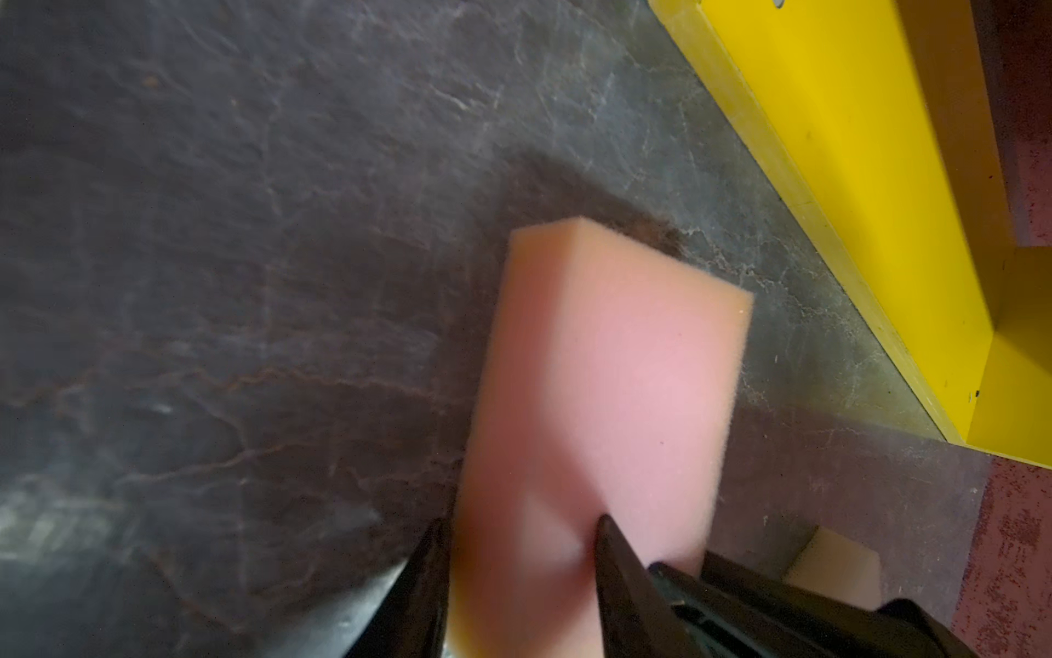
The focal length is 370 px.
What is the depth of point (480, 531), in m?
0.088
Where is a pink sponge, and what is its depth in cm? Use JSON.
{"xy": [600, 423], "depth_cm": 8.8}
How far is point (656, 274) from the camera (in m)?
0.092
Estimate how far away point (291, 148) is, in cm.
7.5
